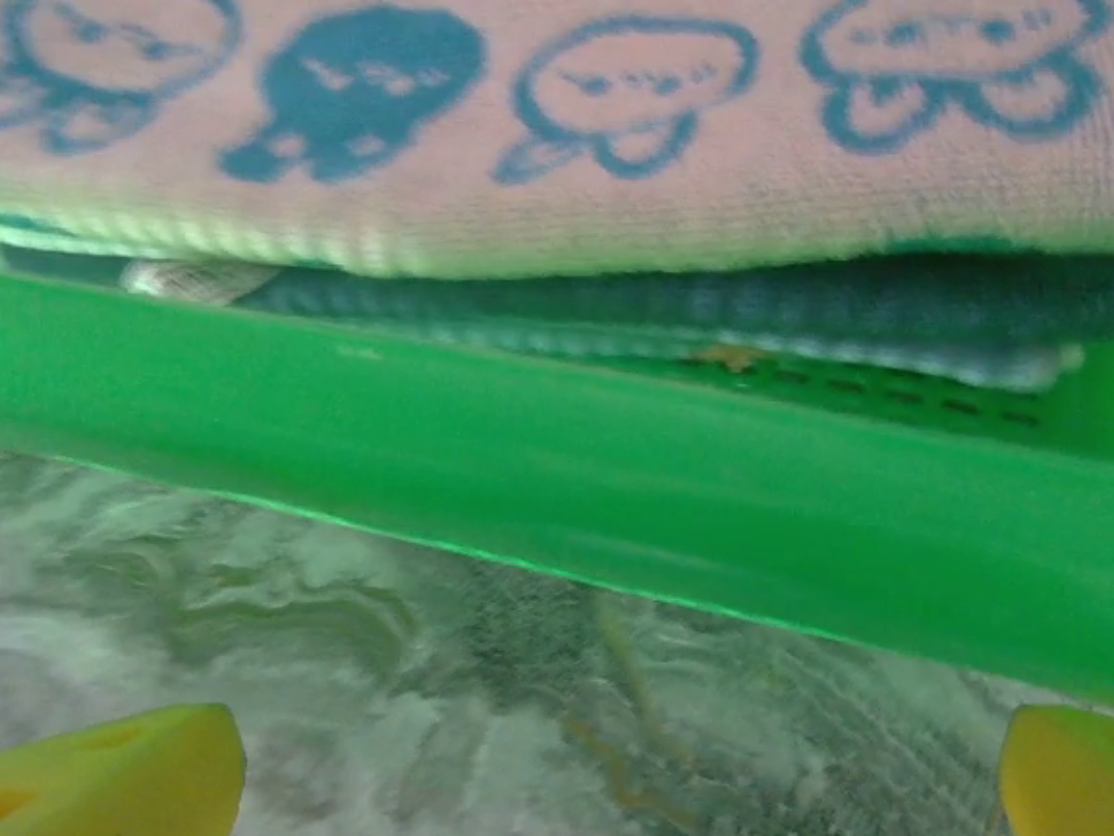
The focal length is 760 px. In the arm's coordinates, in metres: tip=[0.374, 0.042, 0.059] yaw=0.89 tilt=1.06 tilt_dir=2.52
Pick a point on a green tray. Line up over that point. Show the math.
Green tray: at (1012, 535)
Where the gripper would land: (643, 813)
Offset right in the picture ≈ 0.040 m
Offset up in the picture ≈ 0.011 m
Picture right, in the arm's axes = (cos(yaw), sin(yaw)) = (cos(0.89), sin(0.89)) = (0.629, 0.777)
Picture up, in the arm's axes = (-sin(yaw), cos(yaw)) = (-0.777, 0.629)
Move = offset right * picture right + offset up * picture up = 0.040 * (0.629, 0.777) + 0.011 * (-0.777, 0.629) = (0.017, 0.038) m
Goal = tip + move = (0.374, 0.042) + (0.017, 0.038) = (0.391, 0.080) m
Length of the move = sqrt(0.017^2 + 0.038^2) = 0.042 m
Lined up already (within 0.02 m)? 0.042 >= 0.02, so no
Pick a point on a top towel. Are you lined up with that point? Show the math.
Top towel: at (468, 136)
Where the gripper would land: (643, 813)
Offset right in the picture ≈ -0.027 m
Offset up in the picture ≈ 0.109 m
Picture right, in the arm's axes = (cos(yaw), sin(yaw)) = (cos(0.89), sin(0.89)) = (0.629, 0.777)
Picture up, in the arm's axes = (-sin(yaw), cos(yaw)) = (-0.777, 0.629)
Move = offset right * picture right + offset up * picture up = -0.027 * (0.629, 0.777) + 0.109 * (-0.777, 0.629) = (-0.102, 0.048) m
Goal = tip + move = (0.374, 0.042) + (-0.102, 0.048) = (0.272, 0.090) m
Length of the move = sqrt((-0.102)^2 + 0.048^2) = 0.113 m
Lined up (within 0.02 m)? 0.113 >= 0.02, so no
